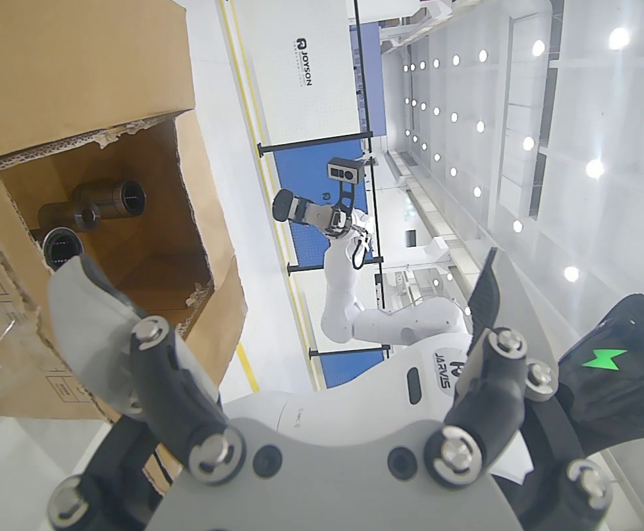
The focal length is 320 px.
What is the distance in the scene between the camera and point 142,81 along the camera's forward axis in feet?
0.965

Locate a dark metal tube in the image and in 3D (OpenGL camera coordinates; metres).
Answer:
(113,199), at (-0.261, 0.082, -0.394)

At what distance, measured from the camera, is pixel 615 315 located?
1.502ft

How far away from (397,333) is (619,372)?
16.63 inches

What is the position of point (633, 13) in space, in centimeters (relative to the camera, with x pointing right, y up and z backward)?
(391.1, 314.5, -319.4)

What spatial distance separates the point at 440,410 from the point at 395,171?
838.6cm

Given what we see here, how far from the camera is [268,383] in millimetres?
2947

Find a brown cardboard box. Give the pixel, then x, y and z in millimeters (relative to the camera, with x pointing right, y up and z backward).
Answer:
[66, 51], at (-179, 148, -204)

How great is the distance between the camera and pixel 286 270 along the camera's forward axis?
12.319 ft

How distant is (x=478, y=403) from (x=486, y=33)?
799.1 centimetres

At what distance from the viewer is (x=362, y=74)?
2591mm

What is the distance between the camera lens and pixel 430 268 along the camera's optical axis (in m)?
7.407

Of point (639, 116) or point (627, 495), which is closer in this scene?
point (639, 116)

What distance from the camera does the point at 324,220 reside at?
57.8 centimetres

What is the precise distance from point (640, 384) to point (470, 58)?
798.9 cm

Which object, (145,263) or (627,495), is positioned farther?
(627,495)

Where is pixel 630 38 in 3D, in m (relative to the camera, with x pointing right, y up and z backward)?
(3.935, 2.873, -3.316)

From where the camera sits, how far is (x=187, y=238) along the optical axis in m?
0.531

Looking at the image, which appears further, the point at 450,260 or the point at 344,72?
the point at 450,260
